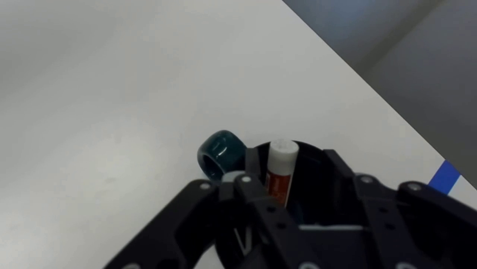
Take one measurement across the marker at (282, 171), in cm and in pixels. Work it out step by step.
Physical span ~ 1.7 cm
Opposite edges: (267, 168), (293, 174)
Span in the image = sqrt((293 - 267)**2 + (174 - 168)**2) = 27 px
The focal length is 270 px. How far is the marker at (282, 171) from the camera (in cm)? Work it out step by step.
Depth = focal length * physical span / span in the image = 270 * 1.7 / 27 = 17.0 cm
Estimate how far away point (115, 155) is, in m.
0.257
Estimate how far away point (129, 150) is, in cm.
26.1
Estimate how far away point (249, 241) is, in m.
0.105
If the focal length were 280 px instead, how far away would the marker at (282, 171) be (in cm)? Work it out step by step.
Depth = focal length * physical span / span in the image = 280 * 1.7 / 27 = 17.6 cm
